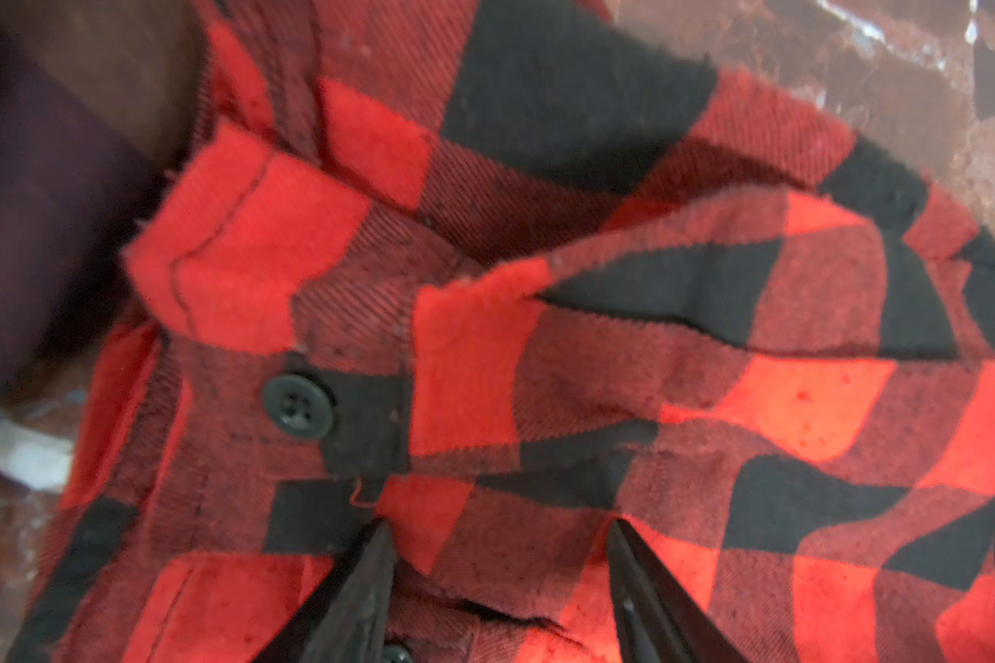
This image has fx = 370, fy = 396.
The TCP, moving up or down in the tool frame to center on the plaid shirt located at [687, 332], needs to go five centimetres up.
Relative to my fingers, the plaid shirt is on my right.
